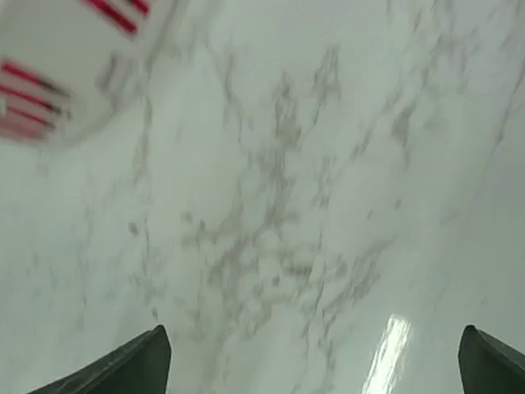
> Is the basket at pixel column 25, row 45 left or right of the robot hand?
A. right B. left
B
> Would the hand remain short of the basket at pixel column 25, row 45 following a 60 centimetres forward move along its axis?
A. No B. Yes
A
